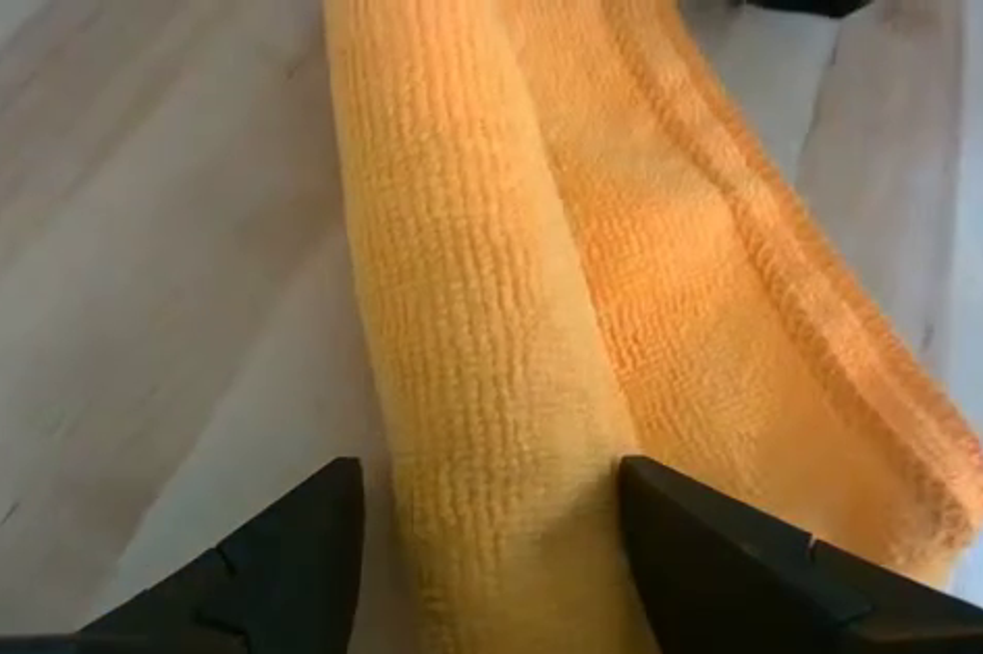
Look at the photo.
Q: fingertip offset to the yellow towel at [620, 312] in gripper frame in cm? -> Right 2.4 centimeters, up 2.0 centimeters, forward 3.0 centimeters
